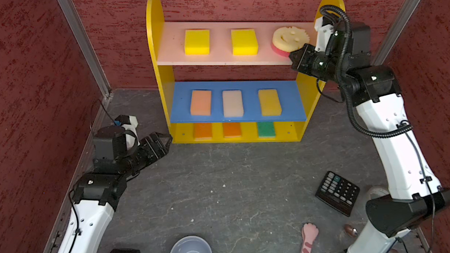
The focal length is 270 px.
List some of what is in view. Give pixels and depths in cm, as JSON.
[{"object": "salmon orange sponge", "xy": [201, 100], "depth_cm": 97.2}, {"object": "black calculator", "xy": [339, 193], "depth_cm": 89.8}, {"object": "pink handled knife", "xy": [310, 232], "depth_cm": 81.5}]
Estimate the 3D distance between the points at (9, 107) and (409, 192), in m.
0.923
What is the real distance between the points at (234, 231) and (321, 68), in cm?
56.2
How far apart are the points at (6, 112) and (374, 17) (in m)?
1.227
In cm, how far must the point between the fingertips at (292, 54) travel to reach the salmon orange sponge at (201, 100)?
38.0
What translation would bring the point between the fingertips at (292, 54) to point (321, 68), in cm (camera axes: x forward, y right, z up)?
-12.9, 3.1, -6.1
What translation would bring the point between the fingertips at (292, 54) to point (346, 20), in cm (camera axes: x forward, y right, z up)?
-24.0, 3.5, 0.8
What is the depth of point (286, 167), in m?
0.996
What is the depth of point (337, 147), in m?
1.052
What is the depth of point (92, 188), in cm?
50.9
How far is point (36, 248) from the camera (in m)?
0.809
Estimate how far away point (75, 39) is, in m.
1.026
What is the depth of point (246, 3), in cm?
93.6
